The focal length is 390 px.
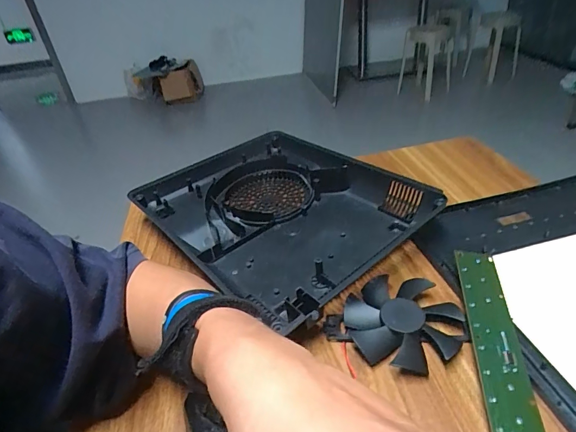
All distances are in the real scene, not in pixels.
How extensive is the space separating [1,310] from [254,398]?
0.185m

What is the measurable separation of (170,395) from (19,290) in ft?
0.544

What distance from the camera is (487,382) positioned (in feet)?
1.010

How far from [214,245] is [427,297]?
25.7 cm

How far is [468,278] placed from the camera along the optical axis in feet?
1.253

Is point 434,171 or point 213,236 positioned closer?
point 213,236

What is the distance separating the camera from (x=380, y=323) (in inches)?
14.08

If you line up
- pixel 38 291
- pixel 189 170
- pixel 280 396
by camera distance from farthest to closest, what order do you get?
pixel 189 170 > pixel 38 291 > pixel 280 396

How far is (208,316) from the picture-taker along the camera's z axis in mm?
223

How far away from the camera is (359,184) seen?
1.757ft

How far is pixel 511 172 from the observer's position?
1.935ft

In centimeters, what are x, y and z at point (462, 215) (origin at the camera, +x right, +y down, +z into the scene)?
(22.5, -0.1, 49.8)

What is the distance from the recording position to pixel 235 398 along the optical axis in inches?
6.32

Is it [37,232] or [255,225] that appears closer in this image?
[37,232]

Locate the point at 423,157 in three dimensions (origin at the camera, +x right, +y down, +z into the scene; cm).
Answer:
(22.6, -9.8, 64.8)

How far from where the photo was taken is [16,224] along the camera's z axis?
0.870ft

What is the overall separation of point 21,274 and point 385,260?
13.80 inches

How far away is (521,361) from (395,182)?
0.249 metres

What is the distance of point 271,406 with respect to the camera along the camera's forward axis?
150 mm

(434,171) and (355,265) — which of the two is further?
(434,171)

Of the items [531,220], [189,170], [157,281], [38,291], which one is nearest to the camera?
[38,291]

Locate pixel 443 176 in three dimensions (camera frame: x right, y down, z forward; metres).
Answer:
(0.242, -0.061, 0.601)

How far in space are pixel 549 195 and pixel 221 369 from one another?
1.707ft
